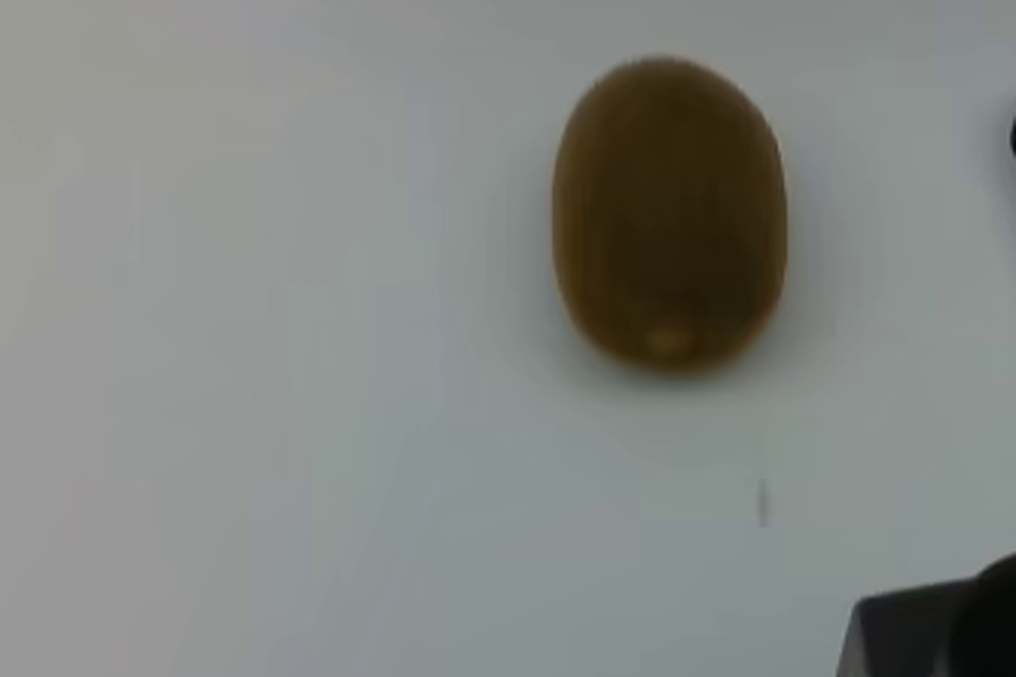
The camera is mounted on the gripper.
In the real world, how wide is the kiwi located at (x=672, y=208)? Report lengths in centimetres. -> about 5.3 centimetres
